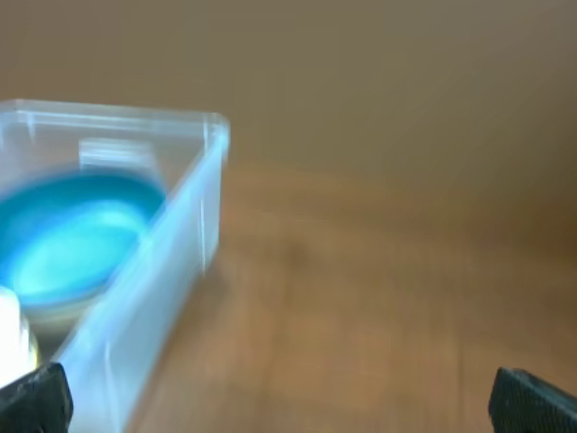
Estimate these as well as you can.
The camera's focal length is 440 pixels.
The distance between the lens and pixel x=287, y=14 is 22 in.
The segment joining pixel x=99, y=162 and pixel x=52, y=262 has a length of 5 in.
The estimated depth of pixel x=310, y=413 from the camera is 13 in.
Between pixel x=105, y=231 and pixel x=235, y=322, the one that lies farther from the camera is pixel x=105, y=231.
The distance from the camera to pixel x=99, y=162 comes out to 20 in.
